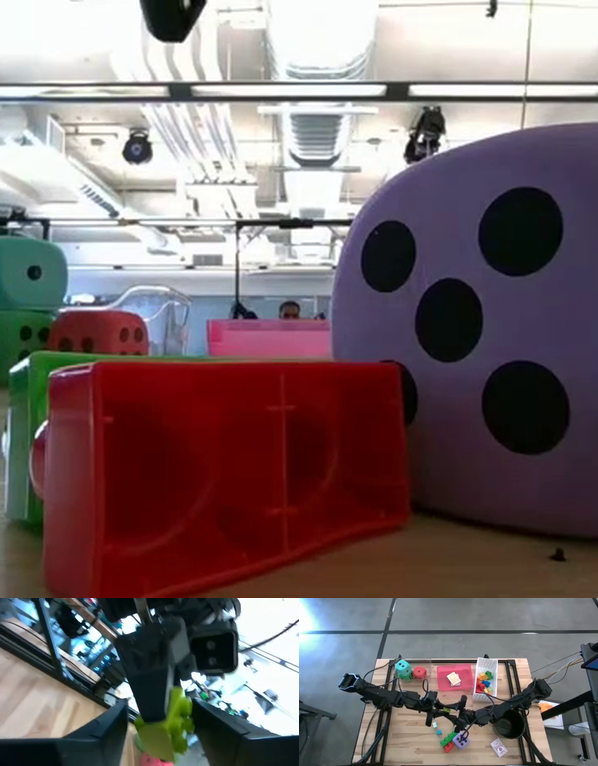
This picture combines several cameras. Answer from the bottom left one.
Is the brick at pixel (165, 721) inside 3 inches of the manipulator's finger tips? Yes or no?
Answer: yes
